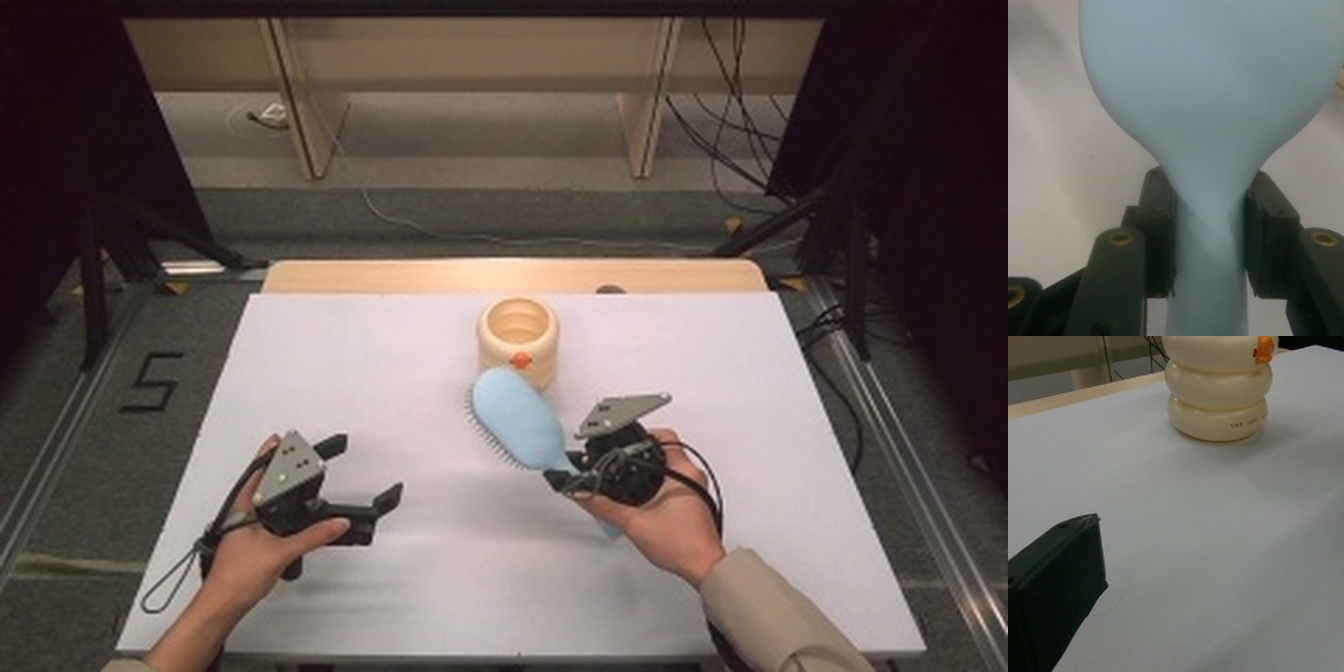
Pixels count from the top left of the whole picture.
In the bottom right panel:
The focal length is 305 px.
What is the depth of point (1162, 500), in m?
0.23
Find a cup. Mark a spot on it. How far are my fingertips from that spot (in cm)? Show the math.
Where the fingertips would meet: at (1243, 524), depth ≈ 11.4 cm
Cup: at (1218, 395), depth ≈ 26.3 cm
Forward = object depth − fingertip depth = 26.3 − 11.4 = 14.9 cm
Right of the fingertips ≈ -0.9 cm
Down from the fingertips ≈ -10.2 cm
Straight-line distance = √(forward² + right² + down²) = √(14.9² + (-0.9)² + (-10.2)²) = 18.1 cm
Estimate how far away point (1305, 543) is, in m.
0.21
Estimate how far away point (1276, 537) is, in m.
0.21
